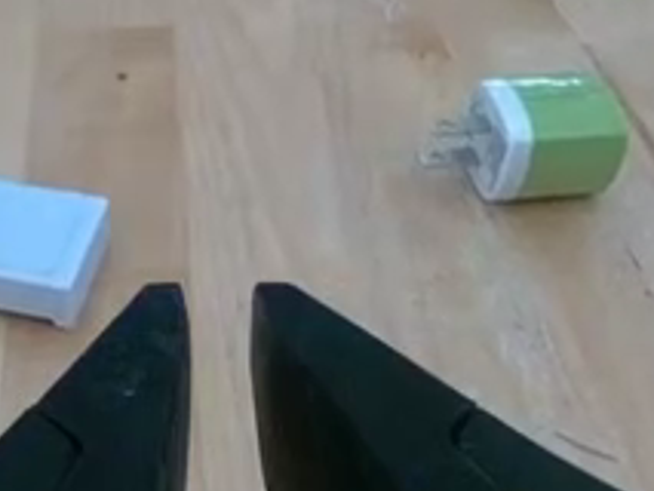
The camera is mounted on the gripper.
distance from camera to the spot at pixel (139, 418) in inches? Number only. 2.9
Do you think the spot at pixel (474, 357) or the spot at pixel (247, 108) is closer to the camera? spot at pixel (474, 357)
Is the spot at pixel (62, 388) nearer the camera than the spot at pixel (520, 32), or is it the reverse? spot at pixel (62, 388)
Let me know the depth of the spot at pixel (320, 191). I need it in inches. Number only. 11.4
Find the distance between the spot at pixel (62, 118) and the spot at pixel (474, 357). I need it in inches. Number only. 5.6
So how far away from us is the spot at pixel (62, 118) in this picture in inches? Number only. 11.9
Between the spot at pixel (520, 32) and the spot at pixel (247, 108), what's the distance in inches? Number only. 4.2
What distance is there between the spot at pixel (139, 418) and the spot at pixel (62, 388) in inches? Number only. 0.3
